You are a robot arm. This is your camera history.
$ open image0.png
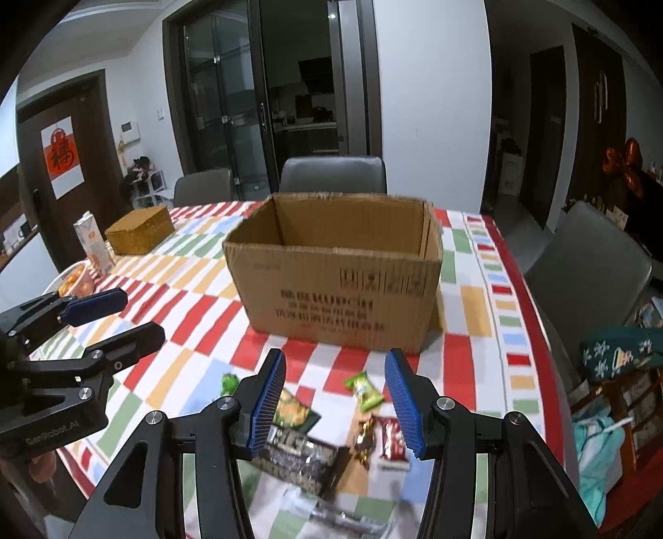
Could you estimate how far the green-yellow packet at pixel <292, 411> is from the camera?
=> roughly 254 mm
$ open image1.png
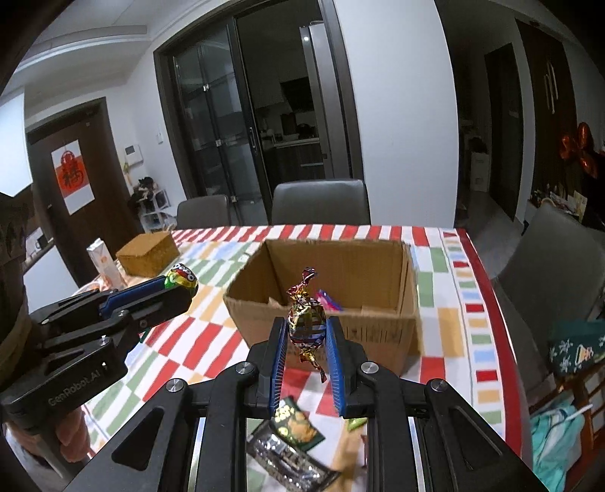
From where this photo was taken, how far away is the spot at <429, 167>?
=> roughly 1153 mm
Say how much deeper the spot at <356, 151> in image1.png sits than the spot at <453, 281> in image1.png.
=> roughly 828 mm
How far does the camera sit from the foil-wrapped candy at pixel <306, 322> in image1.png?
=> roughly 117 mm
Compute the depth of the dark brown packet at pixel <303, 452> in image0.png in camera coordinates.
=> roughly 209 mm
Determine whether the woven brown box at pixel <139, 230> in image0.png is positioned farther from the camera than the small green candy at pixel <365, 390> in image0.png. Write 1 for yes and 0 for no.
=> 1
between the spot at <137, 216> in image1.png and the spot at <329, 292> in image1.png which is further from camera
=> the spot at <137, 216> in image1.png
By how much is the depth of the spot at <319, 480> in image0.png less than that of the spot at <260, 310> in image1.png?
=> 76 mm
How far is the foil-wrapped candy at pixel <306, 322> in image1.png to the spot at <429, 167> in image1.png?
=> roughly 1390 mm
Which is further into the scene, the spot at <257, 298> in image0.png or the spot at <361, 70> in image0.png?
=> the spot at <361, 70> in image0.png
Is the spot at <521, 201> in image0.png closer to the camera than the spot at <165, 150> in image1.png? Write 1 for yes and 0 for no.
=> 0
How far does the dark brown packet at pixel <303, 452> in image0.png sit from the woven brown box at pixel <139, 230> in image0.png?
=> roughly 714 mm
